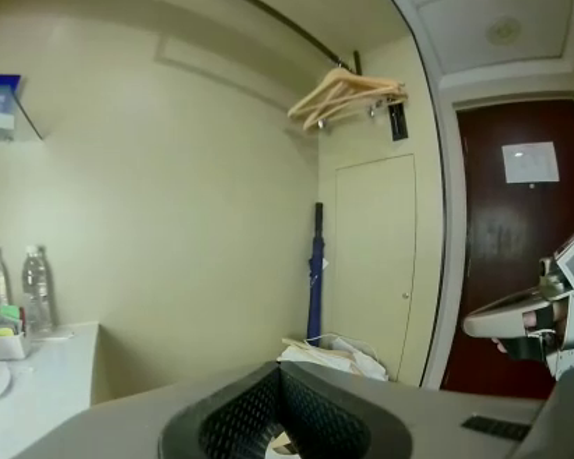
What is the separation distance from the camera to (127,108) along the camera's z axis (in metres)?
0.50

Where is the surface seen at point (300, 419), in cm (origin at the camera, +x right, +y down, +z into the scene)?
(0.7, 8.5, 7.3)

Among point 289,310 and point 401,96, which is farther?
point 289,310

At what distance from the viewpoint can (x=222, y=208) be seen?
711 mm

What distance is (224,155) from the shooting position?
2.366ft

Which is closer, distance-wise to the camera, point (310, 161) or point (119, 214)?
point (119, 214)

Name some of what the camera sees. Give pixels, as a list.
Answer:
- dark red door (520, 237)

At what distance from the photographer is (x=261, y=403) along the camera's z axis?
0.08 metres

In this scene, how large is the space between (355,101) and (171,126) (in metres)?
0.66

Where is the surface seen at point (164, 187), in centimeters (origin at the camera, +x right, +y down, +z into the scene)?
(-36.5, -13.3, 57.8)

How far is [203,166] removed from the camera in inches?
26.21

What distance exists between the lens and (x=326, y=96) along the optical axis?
2.707ft

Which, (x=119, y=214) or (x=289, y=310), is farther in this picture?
(x=289, y=310)

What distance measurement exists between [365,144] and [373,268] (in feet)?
1.82

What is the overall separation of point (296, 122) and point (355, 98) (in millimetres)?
337

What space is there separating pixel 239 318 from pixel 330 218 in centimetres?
62.3

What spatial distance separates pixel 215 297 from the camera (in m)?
0.67

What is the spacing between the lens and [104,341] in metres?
0.42
